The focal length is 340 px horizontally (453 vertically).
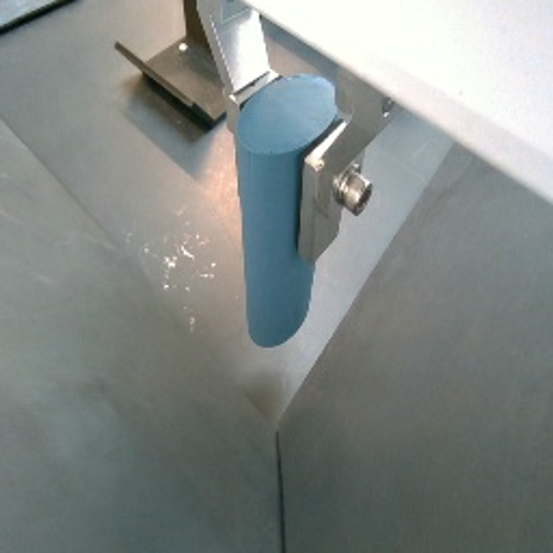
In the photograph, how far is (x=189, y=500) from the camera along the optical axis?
0.495ft

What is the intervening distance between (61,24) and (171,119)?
219 millimetres

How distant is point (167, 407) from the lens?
0.182 meters

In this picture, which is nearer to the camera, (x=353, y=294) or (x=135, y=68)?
(x=353, y=294)

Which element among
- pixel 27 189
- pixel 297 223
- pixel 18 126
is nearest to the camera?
pixel 297 223

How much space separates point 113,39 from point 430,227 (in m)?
0.419

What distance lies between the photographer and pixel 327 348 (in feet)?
0.808

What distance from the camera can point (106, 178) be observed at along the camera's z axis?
325 millimetres

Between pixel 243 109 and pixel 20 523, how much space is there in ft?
0.428

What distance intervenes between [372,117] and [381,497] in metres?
0.118

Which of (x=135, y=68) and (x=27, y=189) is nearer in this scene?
(x=27, y=189)

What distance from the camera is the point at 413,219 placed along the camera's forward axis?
301 millimetres

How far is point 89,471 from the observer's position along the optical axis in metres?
0.135

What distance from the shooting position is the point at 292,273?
0.503ft

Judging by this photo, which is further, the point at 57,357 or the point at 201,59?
the point at 201,59

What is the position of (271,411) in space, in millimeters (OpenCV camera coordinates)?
(1, 71, 237)

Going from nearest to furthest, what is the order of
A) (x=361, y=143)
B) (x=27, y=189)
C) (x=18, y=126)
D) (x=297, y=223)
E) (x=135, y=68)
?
1. (x=361, y=143)
2. (x=297, y=223)
3. (x=27, y=189)
4. (x=18, y=126)
5. (x=135, y=68)

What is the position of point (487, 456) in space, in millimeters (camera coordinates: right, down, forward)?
(84, 53, 130)

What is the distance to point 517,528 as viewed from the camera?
110mm

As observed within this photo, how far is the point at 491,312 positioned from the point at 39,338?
232 millimetres

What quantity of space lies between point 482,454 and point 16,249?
10.24 inches

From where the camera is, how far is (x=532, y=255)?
0.605ft

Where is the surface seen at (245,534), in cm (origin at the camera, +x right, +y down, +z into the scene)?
(-1.2, 8.9, 15.4)
